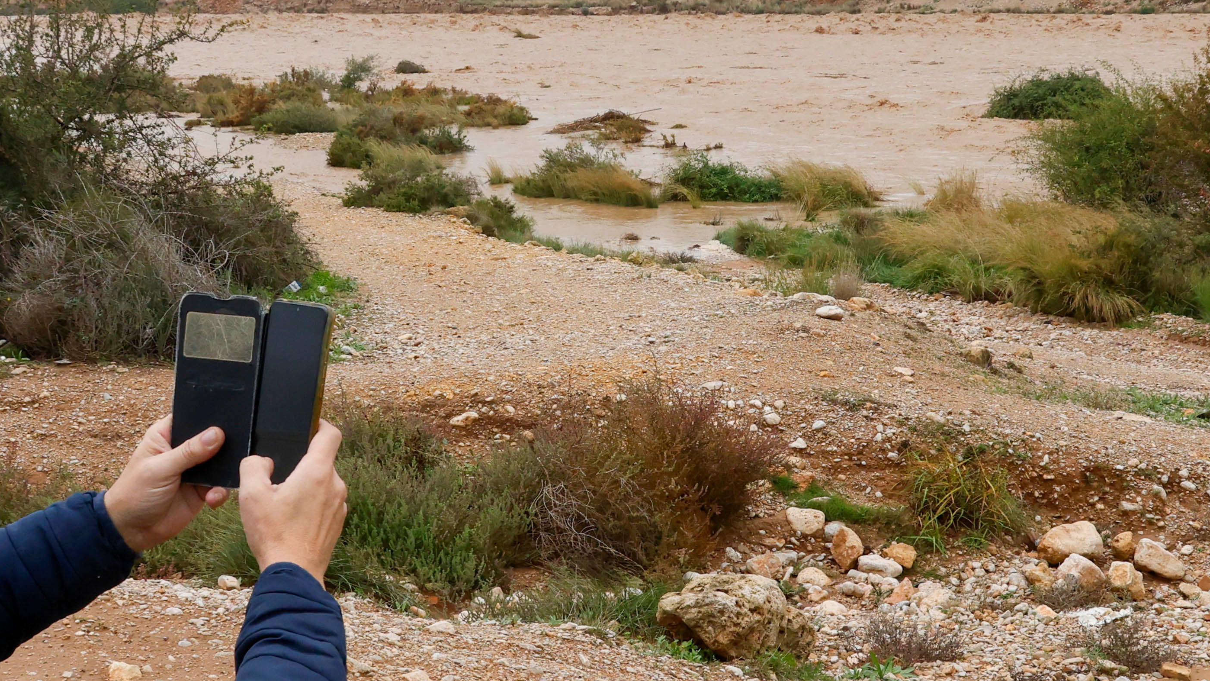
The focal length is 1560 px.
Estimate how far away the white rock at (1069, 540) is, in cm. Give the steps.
Edge pixels: (1037, 549), (1102, 539)
True size ≈ 32.3 cm
Size in the image = √((1102 − 1037)² + (549 − 539)²) = 66 px
Depth = focal length × true size / size in the image = 1560 × 32.3 / 66 = 763.5 cm
